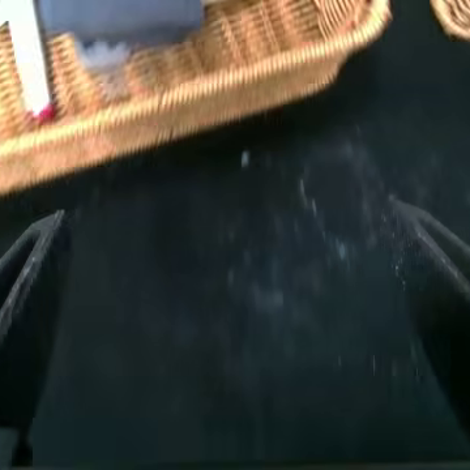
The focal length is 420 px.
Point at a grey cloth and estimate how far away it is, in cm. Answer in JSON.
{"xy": [135, 21], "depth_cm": 23.2}
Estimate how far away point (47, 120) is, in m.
0.270
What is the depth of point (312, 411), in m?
0.273
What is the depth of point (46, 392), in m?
0.264
